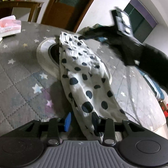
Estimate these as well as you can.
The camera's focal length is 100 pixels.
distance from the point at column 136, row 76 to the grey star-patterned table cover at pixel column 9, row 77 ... 67.1 centimeters
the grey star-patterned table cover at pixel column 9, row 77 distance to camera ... 17.4 centimeters
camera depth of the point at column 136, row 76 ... 58.8 centimeters
